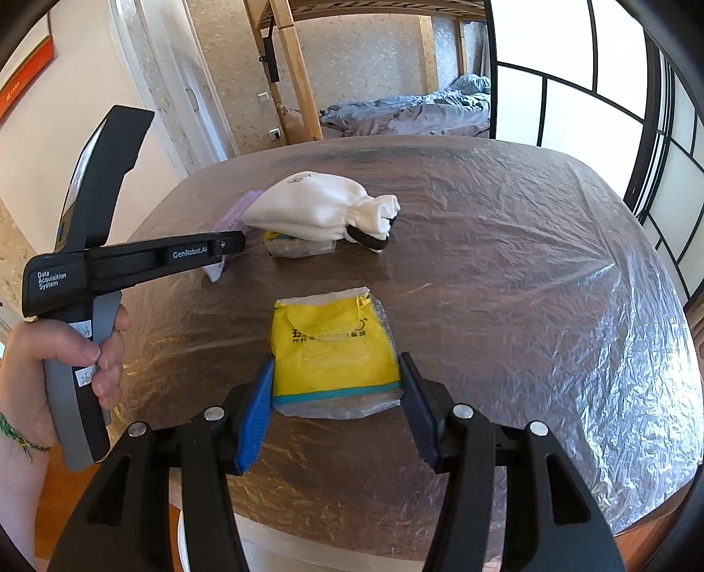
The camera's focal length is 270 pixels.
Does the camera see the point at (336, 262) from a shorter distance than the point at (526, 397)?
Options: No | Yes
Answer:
No
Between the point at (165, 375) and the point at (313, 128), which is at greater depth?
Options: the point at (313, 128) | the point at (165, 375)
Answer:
the point at (313, 128)
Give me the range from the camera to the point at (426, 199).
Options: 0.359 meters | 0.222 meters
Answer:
0.222 meters
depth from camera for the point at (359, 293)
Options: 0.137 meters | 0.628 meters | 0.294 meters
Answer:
0.137 meters
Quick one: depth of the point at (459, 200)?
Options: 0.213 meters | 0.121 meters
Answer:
0.213 meters
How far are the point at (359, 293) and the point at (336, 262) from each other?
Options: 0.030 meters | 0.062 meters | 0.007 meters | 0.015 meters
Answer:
0.062 meters
